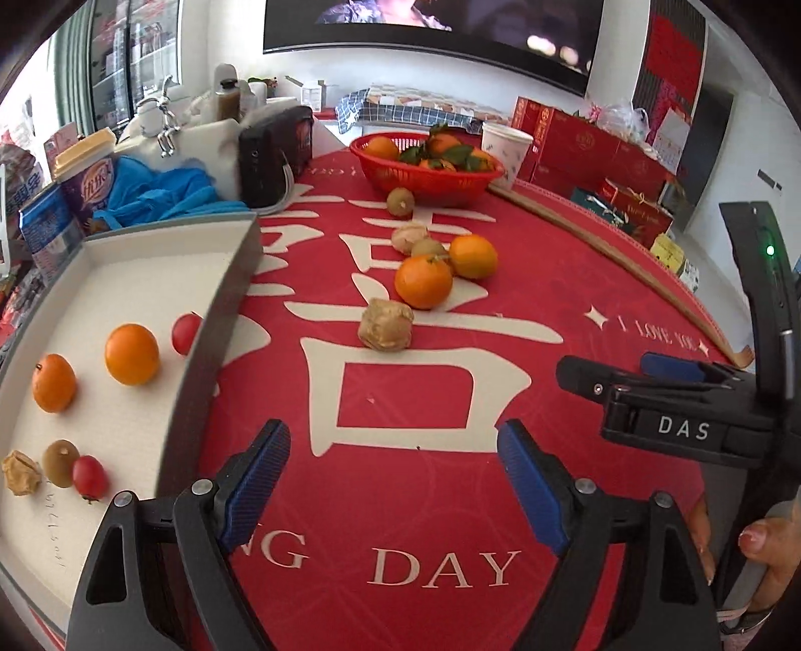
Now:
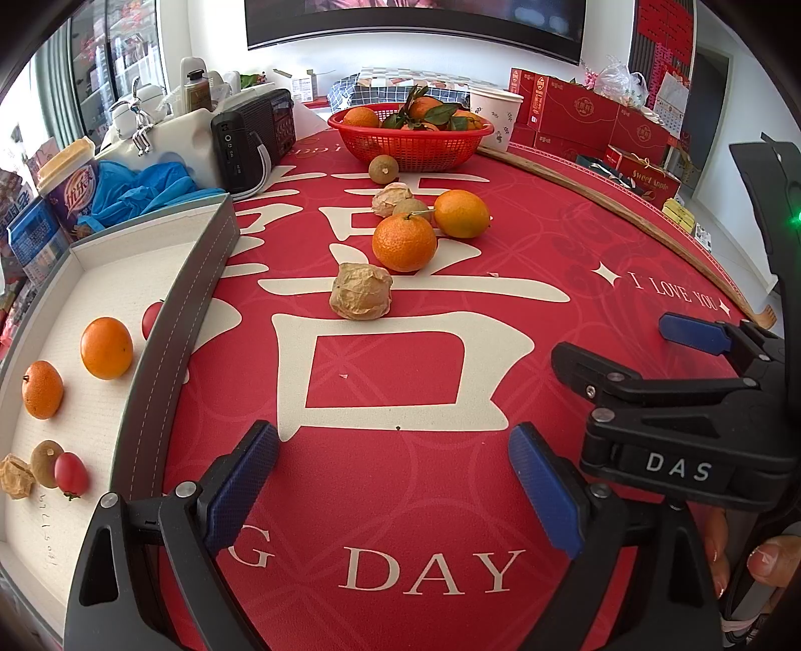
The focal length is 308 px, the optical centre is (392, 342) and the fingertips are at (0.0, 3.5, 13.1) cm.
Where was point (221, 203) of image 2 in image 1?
[250, 221]
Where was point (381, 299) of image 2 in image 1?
[404, 334]
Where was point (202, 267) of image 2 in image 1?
[234, 285]
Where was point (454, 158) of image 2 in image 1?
[466, 196]
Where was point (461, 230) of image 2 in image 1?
[472, 272]
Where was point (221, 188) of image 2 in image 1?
[242, 202]
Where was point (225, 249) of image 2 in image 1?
[251, 267]
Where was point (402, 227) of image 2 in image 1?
[425, 269]
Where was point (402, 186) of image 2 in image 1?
[421, 224]
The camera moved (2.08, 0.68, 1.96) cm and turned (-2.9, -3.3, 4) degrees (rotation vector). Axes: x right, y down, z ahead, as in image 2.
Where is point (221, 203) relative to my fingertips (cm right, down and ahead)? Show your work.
In image 1: (250, 221)
Lens distortion: too large to triangulate
Estimated depth: about 17.6 cm
Right of the camera: about -12.1 cm
Down from the camera: about -9.7 cm
Offset = (right, down, depth) - fingertips = (-12.1, -9.7, 17.6) - (0.0, 3.5, 13.1) = (-12.1, -13.2, 4.5) cm
If I closed now, would that point be between the fingertips? no
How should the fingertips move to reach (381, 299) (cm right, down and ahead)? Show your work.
In image 1: (404, 334)
Lens distortion: small
Corrected for the turn = (404, 334) rotated by (2.9, 3.3, -4) degrees = (421, 317)
Disparity in x = 421 - 381 = 40 px
Pixels from centre = 421 - 392 = 29 px
Depth = (focal length * move right - pixels from centre * move ahead) / disparity = (308 * 2.08 - 29 * 1.96) / 40 = (640.64 - 56.84) / 40 = 583.8 / 40 = 14.6 cm
Right of the camera = (x - centre x) * depth / focal length = (381 - 392) * 14.6 / 308 = -0.5 cm
Down from the camera = (y - centre y) * depth / focal length = (299 - 342) * 14.6 / 308 = -2.0 cm
Offset = (right, down, depth) - fingertips = (-0.5, -2.0, 14.6) - (0.0, 3.5, 13.1) = (-0.5, -5.5, 1.5) cm
If I closed now, would that point be between the fingertips? no
